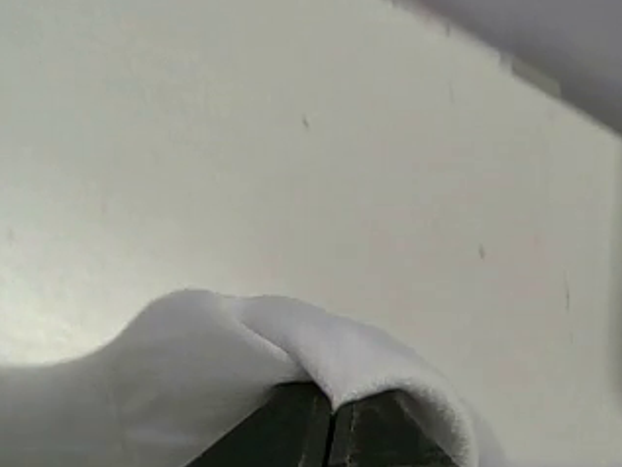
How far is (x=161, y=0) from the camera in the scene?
2.130 ft

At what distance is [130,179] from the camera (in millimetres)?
587

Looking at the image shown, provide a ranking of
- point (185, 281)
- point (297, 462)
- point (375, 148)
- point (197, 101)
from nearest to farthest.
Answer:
point (297, 462), point (185, 281), point (197, 101), point (375, 148)

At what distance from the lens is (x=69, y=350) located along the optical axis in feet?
1.734

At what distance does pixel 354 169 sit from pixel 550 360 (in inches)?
10.32

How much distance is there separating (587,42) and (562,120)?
0.282ft

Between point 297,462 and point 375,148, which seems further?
point 375,148

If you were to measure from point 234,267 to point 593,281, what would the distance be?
39.2 centimetres

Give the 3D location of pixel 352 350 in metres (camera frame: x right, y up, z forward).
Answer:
(0.007, -0.020, 0.133)

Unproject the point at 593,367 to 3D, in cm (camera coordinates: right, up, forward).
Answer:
(28.0, -13.3, 73.8)

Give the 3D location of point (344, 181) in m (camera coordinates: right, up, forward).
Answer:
(0.030, 0.045, 0.674)

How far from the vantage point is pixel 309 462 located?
0.289 ft

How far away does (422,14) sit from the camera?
790mm

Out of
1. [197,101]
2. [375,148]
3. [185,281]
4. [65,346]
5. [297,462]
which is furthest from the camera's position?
[375,148]

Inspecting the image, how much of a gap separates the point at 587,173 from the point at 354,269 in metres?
0.333

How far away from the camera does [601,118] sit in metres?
0.889

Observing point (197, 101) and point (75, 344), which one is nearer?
point (75, 344)

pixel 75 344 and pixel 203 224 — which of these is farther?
pixel 203 224

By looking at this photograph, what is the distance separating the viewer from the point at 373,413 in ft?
0.340

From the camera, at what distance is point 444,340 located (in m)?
0.668

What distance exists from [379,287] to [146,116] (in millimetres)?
234

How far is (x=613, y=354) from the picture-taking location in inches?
29.80

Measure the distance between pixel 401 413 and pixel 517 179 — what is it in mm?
700
